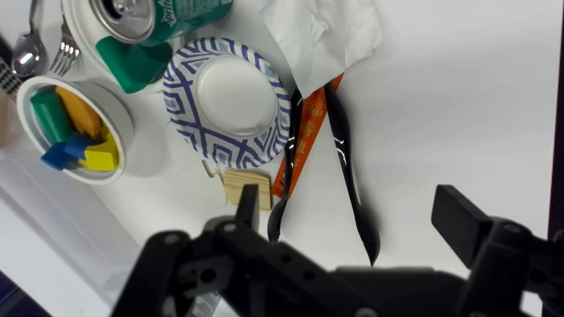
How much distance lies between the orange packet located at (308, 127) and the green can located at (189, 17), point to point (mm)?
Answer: 171 mm
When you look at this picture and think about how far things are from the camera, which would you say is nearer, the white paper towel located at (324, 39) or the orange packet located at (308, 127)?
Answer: the white paper towel
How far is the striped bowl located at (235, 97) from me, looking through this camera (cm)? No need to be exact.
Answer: 38 cm
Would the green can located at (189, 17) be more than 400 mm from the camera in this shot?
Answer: no
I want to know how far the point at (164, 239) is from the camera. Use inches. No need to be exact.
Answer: 4 in
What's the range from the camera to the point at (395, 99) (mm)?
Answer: 329 mm
